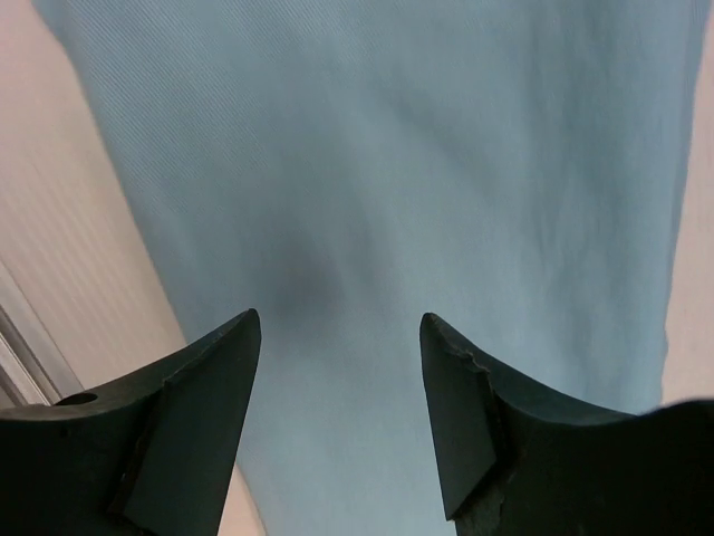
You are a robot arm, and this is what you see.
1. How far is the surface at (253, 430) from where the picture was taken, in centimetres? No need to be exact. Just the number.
23
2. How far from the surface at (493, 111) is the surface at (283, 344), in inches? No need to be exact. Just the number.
6
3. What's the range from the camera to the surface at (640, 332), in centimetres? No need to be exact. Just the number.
23
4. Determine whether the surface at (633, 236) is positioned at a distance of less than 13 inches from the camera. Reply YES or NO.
YES
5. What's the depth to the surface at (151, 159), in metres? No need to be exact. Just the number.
0.18
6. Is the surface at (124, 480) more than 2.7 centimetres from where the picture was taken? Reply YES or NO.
YES
